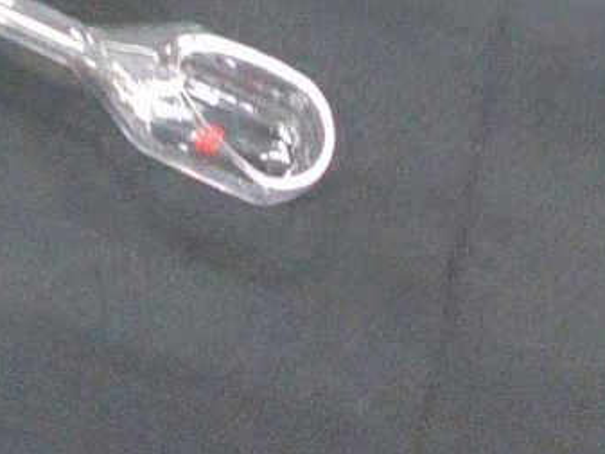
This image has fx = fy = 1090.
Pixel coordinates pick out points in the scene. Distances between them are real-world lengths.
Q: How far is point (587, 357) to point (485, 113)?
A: 0.076 metres
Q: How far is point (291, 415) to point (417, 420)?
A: 0.032 metres
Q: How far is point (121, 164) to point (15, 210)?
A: 0.030 metres
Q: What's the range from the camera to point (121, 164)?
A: 0.290 metres
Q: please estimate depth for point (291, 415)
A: 0.273 metres
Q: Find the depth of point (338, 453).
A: 0.272 metres
